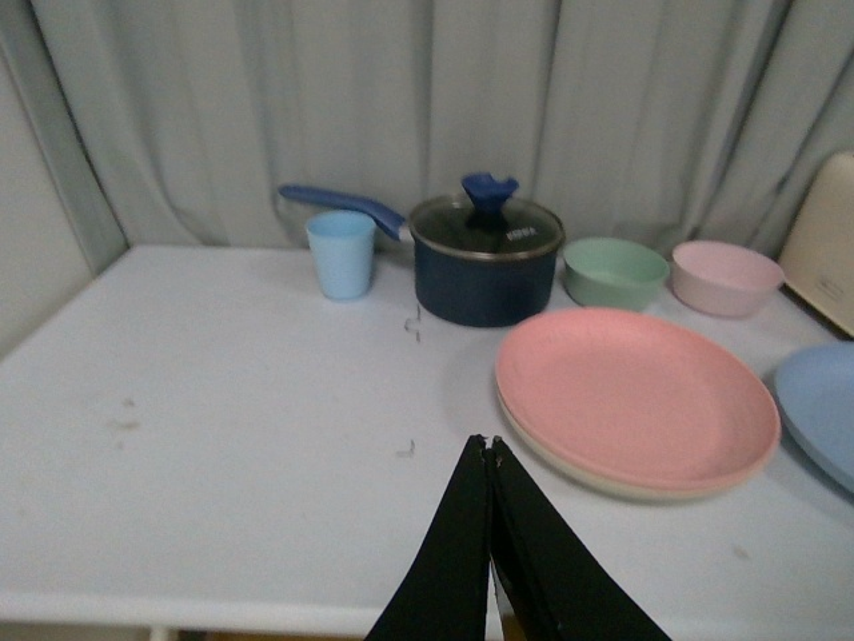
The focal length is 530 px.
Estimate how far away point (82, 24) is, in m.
0.534
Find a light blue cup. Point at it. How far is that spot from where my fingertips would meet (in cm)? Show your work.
Where the fingertips would meet: pixel (473, 441), depth: about 10.2 cm
Light blue cup: pixel (339, 234), depth: about 61.9 cm
Ahead = object depth - fingertip depth = 61.9 - 10.2 = 51.7 cm
Right of the fingertips: about -10.9 cm
Down from the fingertips: about -13.1 cm
Straight-line distance = sqrt(ahead^2 + right^2 + down^2) = sqrt(51.7^2 + (-10.9)^2 + (-13.1)^2) = 54.4 cm
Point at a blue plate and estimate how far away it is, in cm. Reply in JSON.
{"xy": [814, 381], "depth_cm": 49.1}
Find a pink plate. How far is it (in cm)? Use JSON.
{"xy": [630, 401], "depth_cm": 46.4}
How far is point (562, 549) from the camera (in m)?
0.070
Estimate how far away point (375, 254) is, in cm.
71.8
